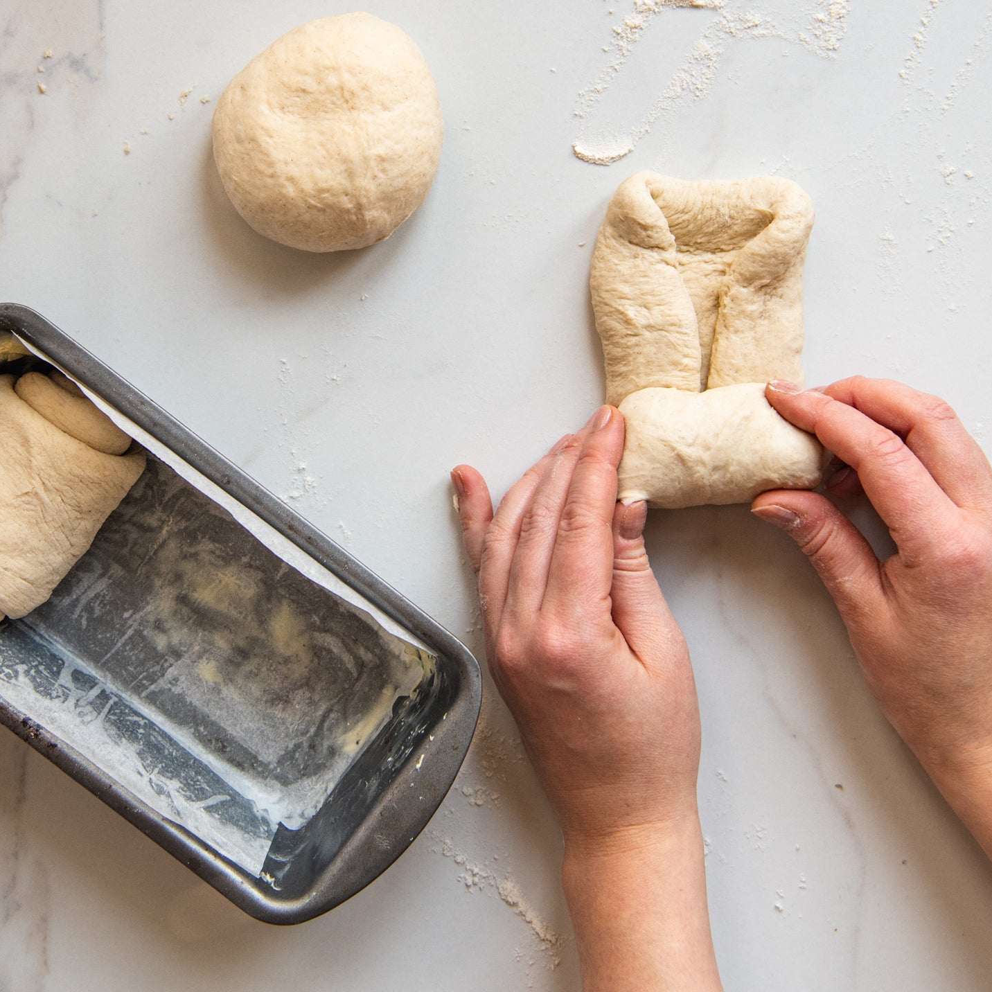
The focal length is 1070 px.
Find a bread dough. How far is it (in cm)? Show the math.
Pixel: (704, 336)
Edge pixels: (697, 185), (713, 503)
Span in pixels = sqrt((713 - 697)**2 + (503 - 185)**2) = 318 px
Physical span ~ 12.9 cm
Distance from the camera = focal length * physical span / span in pixels = 1070 * 12.9 / 318 = 43.4 cm
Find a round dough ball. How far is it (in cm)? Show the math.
Pixel: (330, 134)
Edge pixels: (262, 233), (401, 30)
Span in pixels = sqrt((401 - 262)**2 + (233 - 30)**2) = 246 px
Physical span ~ 9.6 cm
Distance from the camera = focal length * physical span / span in pixels = 1070 * 9.6 / 246 = 41.8 cm
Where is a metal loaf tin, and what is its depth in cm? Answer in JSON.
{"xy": [70, 738], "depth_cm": 40.8}
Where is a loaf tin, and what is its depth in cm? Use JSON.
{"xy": [171, 643], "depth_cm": 44.1}
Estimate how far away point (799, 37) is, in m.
0.448
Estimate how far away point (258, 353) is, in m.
0.454
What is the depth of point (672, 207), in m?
0.434
